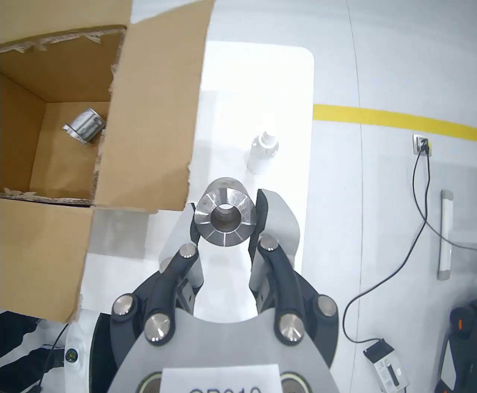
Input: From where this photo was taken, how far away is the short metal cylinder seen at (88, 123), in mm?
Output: Depth: 324 millimeters.
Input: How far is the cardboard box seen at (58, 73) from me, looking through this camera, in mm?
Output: Roughly 291 millimeters from the viewpoint.
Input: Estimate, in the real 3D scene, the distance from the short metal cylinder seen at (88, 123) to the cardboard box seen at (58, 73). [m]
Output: Best guess: 0.099 meters.
